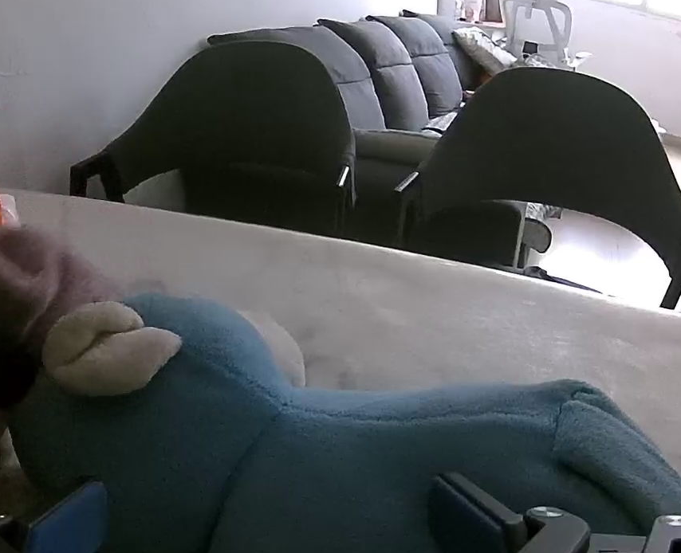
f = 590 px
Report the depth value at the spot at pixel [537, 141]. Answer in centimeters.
101.1

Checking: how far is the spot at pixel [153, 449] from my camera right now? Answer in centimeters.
14.0

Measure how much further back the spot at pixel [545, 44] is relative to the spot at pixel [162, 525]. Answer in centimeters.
288.9

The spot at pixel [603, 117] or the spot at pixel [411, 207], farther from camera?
spot at pixel [411, 207]

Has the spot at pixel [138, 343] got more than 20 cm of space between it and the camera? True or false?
False.

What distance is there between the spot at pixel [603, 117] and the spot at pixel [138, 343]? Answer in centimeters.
100.4

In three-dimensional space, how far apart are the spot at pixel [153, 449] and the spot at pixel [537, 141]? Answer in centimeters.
100.1

